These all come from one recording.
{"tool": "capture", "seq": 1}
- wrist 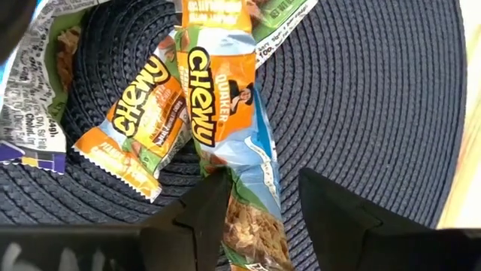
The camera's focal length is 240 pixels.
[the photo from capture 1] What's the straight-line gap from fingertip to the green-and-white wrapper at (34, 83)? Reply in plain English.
I estimate 9.9 cm.
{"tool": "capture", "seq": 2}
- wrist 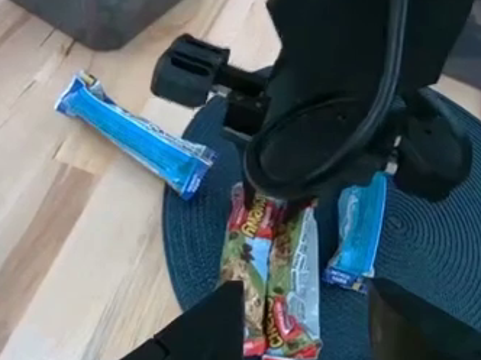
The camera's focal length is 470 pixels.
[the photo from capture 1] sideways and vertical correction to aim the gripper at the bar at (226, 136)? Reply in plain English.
Translate 1.6 cm to the left and 2.5 cm up.
